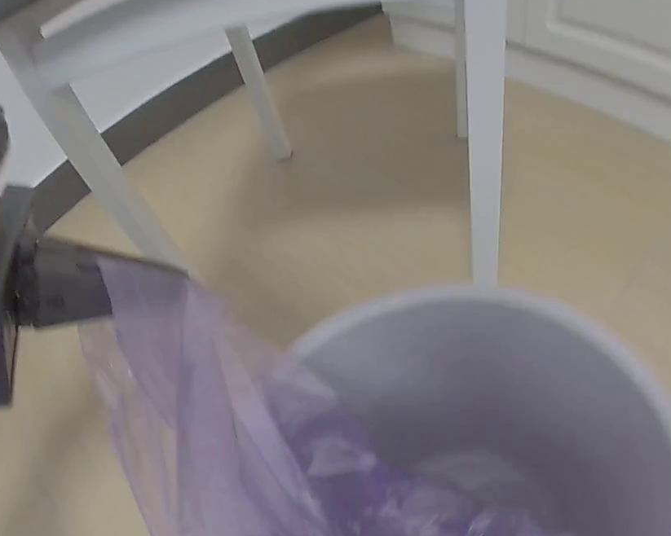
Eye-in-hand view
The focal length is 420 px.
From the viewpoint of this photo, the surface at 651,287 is forty-two centimetres away.
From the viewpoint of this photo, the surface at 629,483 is sixteen centimetres away.
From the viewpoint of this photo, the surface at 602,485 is nineteen centimetres away.
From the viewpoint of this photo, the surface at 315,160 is seventy-six centimetres away.
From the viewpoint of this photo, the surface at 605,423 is eighteen centimetres away.
